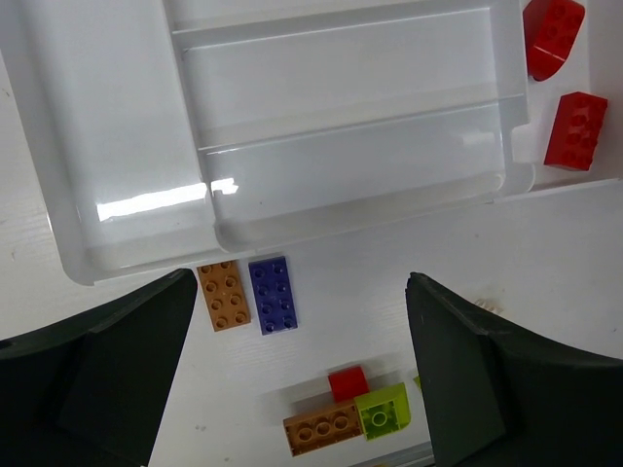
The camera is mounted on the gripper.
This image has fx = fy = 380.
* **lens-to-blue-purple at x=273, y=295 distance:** 32.6cm
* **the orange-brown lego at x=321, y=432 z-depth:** 33.0cm
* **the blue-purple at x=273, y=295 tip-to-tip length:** 6.5cm
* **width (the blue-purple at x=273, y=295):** 3.1cm
